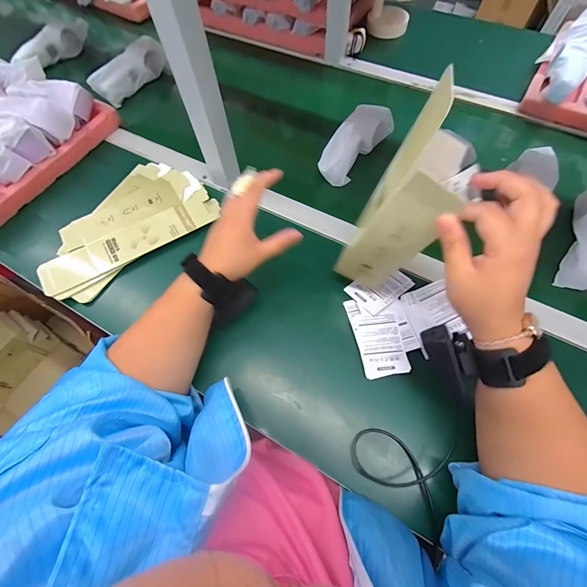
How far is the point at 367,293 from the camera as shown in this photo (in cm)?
42.0

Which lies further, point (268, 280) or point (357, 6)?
point (357, 6)

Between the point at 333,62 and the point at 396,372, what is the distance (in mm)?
719

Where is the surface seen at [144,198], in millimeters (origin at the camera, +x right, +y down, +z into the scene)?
(-256, -163, 498)

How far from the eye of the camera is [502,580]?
0.21m

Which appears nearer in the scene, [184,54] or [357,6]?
[184,54]

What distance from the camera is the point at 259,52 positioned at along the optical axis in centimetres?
76.3

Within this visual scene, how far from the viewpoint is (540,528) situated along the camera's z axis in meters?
0.23

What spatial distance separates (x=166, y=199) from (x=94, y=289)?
0.608ft

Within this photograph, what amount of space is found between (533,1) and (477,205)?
2.70m

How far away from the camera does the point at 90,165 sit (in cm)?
58.1

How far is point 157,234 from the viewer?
1.543 feet

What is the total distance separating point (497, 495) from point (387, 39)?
0.98 m

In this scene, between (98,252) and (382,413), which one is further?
(98,252)

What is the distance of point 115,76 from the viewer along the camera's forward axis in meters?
0.62

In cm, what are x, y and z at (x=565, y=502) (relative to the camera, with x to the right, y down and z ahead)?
(21.8, 16.8, 23.3)

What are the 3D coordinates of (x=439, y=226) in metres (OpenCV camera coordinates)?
(0.128, -0.059, 0.254)

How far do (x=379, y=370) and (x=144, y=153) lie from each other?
0.60 meters

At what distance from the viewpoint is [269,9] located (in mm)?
684

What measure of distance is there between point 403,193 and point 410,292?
18.0 centimetres

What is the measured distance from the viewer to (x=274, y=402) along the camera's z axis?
373mm

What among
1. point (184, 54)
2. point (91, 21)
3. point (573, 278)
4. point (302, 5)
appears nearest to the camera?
point (184, 54)

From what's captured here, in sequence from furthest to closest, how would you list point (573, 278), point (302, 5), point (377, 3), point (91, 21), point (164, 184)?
point (91, 21) > point (377, 3) > point (302, 5) > point (164, 184) > point (573, 278)
